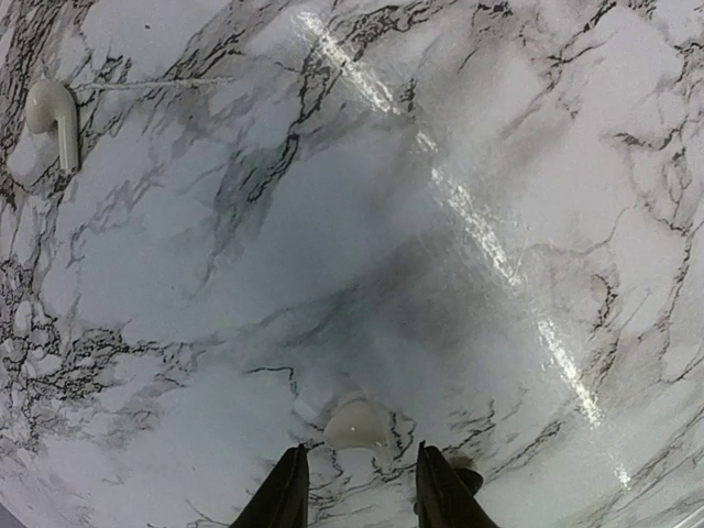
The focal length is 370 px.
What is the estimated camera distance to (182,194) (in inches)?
3.66

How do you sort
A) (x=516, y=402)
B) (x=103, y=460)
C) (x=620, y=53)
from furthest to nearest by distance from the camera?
(x=103, y=460), (x=516, y=402), (x=620, y=53)

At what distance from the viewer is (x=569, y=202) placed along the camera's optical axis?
88 millimetres

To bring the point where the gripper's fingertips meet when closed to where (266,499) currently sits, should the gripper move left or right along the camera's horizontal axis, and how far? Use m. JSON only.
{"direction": "left", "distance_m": 0.020}

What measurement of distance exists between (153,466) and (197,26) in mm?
169

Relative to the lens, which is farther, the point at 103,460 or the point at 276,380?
the point at 103,460

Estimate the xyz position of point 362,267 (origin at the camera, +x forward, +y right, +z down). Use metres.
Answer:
(0.097, 0.001, -0.001)

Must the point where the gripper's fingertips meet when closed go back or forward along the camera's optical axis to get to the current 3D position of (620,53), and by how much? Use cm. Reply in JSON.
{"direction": "back", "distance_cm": 2.0}

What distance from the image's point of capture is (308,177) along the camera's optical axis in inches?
3.55

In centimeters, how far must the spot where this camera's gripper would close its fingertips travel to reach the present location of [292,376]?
3.4

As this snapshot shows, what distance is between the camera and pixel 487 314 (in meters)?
0.099

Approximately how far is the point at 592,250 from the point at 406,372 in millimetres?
65

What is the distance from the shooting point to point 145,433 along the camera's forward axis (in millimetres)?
125

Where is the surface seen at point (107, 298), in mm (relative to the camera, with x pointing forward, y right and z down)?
(105, -85, 9)

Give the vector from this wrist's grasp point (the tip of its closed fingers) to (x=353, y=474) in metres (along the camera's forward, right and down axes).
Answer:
(0.030, -0.003, 0.022)

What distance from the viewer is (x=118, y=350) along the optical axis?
0.112 m

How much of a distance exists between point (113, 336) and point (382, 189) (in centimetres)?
10.3

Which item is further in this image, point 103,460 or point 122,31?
point 103,460

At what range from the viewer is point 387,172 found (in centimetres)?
8.9

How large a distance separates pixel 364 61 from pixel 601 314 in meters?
0.099

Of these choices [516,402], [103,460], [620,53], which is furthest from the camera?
[103,460]

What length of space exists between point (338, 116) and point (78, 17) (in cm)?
9.5

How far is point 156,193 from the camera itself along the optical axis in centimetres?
9.3

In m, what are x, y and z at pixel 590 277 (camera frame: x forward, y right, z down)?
(0.094, 0.067, 0.002)

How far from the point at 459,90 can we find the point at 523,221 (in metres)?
0.037

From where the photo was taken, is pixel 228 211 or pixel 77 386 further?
pixel 77 386

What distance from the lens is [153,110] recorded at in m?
0.085
